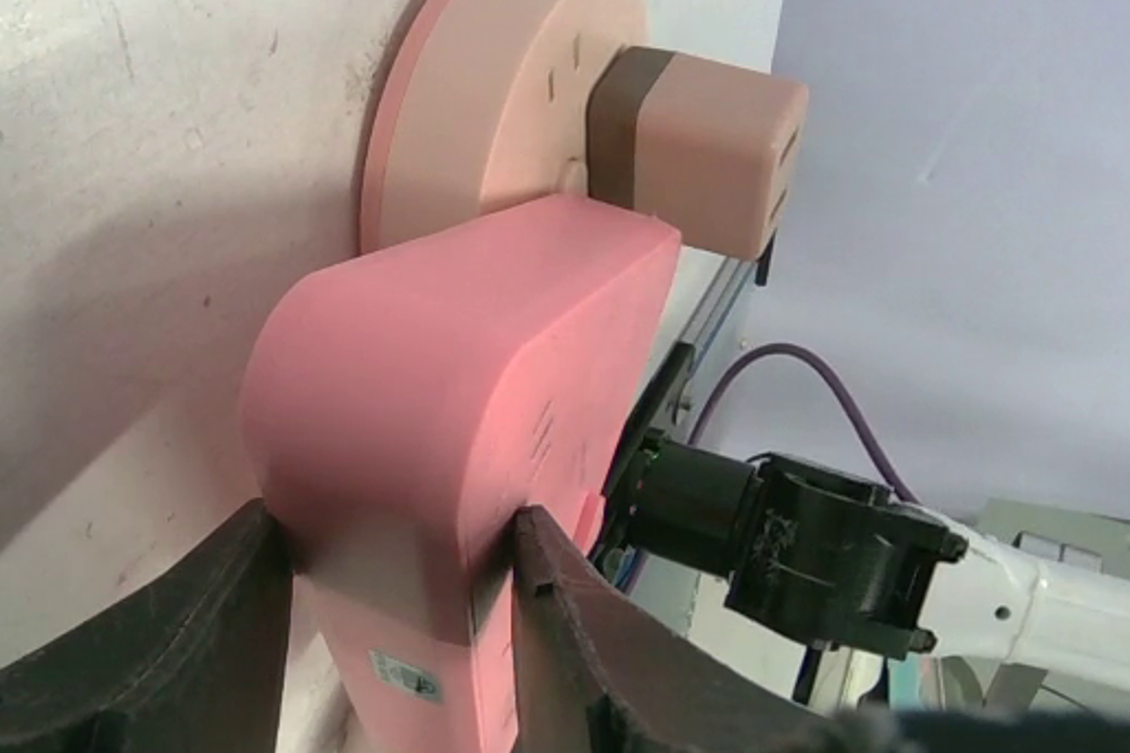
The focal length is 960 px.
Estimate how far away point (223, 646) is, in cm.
10.0
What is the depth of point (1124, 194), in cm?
58.3
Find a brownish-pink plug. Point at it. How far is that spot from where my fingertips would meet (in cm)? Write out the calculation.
Where the fingertips would meet: pixel (398, 521), depth ≈ 14.9 cm
Brownish-pink plug: pixel (699, 117), depth ≈ 21.2 cm
Forward = object depth - fingertip depth = 21.2 - 14.9 = 6.3 cm
Right of the fingertips ≈ 6.5 cm
Down from the fingertips ≈ -8.3 cm
Straight-line distance = √(forward² + right² + down²) = √(6.3² + 6.5² + (-8.3)²) = 12.3 cm
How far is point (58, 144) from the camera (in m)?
0.133
